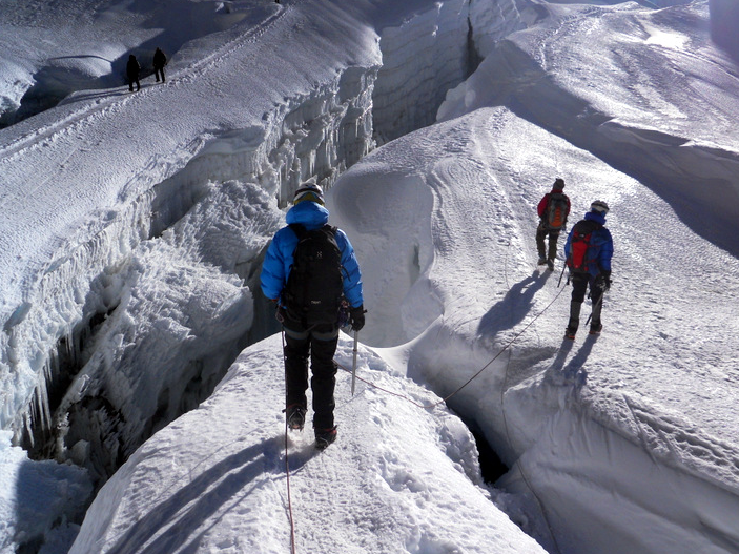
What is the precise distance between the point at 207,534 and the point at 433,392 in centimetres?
262

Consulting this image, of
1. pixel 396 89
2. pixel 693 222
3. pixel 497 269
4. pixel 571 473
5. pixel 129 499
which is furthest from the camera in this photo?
pixel 396 89

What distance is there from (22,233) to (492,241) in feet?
17.2

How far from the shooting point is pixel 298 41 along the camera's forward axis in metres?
14.0

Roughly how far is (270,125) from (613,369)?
728 cm

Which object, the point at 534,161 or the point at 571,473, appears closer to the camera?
the point at 571,473

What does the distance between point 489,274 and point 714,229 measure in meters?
3.59

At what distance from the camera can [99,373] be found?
600cm

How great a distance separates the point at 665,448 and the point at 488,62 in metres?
13.0

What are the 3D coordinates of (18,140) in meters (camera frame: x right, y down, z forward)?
(-4.68, -1.82, 7.64)

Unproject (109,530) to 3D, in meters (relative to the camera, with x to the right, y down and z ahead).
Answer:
(-1.39, 1.36, 3.08)

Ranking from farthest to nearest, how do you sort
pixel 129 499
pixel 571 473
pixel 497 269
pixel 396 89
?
pixel 396 89 → pixel 497 269 → pixel 571 473 → pixel 129 499

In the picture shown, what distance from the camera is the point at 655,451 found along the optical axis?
3.92 m

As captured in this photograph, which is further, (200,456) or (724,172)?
(724,172)

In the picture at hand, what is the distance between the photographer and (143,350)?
6410mm

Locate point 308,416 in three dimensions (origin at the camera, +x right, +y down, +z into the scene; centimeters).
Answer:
(-44, 102, 418)

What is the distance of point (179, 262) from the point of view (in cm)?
740

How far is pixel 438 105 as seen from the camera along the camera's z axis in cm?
2064

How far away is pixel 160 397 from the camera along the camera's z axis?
658cm

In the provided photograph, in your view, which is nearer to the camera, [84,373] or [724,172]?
[84,373]

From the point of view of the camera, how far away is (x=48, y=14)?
14289 mm

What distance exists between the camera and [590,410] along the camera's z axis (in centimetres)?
433

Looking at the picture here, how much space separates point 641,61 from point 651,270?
33.8 feet
